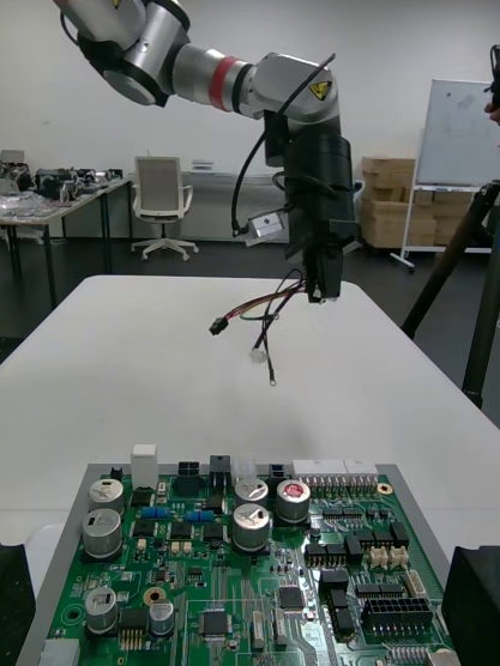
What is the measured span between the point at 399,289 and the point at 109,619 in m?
3.918

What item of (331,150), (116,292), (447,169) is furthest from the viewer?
(447,169)

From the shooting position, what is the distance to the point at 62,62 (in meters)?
4.266

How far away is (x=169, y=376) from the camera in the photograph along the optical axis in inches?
28.26

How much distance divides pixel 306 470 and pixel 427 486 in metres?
0.293

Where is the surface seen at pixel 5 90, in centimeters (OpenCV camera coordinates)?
(-225.9, -224.5, 427.4)

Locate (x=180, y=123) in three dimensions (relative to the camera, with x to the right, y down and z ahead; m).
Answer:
(-0.672, -2.023, 4.525)

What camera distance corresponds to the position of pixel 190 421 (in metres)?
0.604

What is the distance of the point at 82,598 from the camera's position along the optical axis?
0.199 meters

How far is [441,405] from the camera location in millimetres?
674

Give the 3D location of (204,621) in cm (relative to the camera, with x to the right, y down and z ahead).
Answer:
(-1.9, 11.9, 19.3)

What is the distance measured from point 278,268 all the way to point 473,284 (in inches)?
68.53

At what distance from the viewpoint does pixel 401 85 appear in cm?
464.1

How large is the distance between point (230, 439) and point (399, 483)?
314mm

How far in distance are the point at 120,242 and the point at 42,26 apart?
6.625 feet

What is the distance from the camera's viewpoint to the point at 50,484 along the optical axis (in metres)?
0.478

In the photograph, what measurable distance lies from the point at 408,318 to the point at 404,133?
13.557 feet

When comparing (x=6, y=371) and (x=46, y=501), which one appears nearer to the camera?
(x=46, y=501)

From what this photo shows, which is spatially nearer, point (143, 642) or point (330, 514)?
point (143, 642)

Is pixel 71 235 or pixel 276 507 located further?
pixel 71 235

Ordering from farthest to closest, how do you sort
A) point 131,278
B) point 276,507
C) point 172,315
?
point 131,278, point 172,315, point 276,507

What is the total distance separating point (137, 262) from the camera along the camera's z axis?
426.1 centimetres

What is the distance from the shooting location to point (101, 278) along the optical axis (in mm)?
1228
